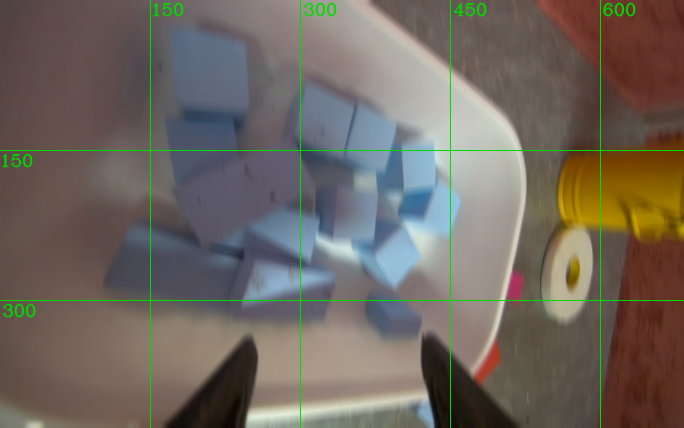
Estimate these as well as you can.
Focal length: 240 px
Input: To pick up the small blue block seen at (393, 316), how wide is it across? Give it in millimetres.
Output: 27 mm.
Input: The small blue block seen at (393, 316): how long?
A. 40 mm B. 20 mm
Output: A
